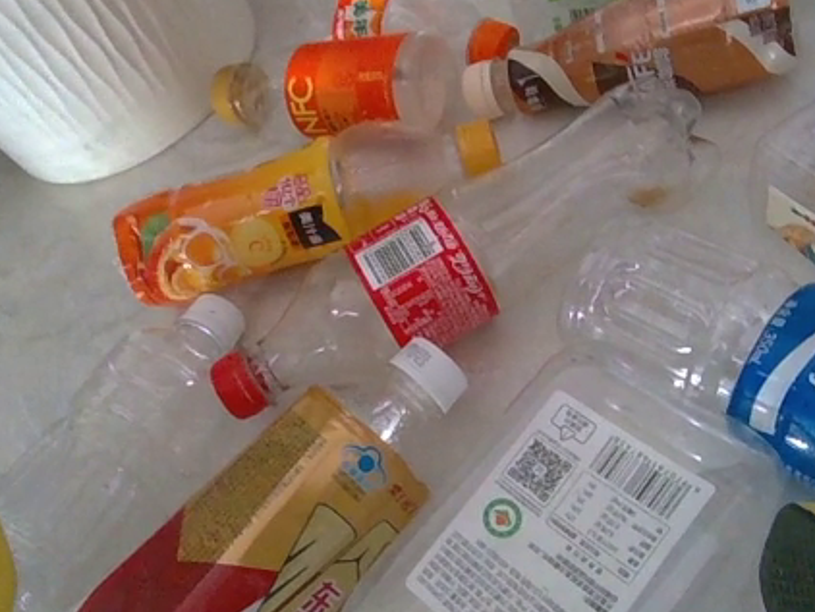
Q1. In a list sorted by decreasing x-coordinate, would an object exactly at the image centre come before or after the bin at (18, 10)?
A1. before

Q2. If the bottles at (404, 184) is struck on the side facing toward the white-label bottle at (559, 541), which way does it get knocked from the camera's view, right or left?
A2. left

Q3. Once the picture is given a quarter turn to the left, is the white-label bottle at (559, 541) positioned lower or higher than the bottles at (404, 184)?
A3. higher

